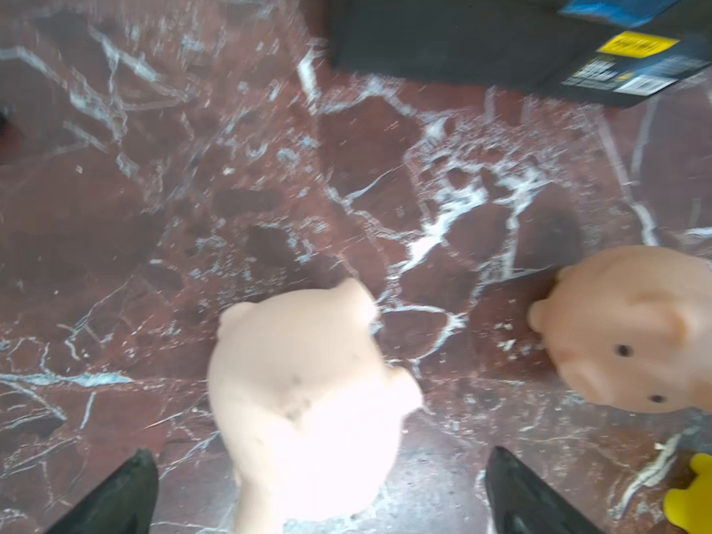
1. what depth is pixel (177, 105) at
Around 0.243 meters.
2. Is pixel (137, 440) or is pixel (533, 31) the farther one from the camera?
Pixel (533, 31).
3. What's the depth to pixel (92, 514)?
Around 0.063 meters.
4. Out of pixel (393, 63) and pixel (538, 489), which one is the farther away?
Pixel (393, 63).
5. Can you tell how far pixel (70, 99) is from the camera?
Around 0.218 meters.
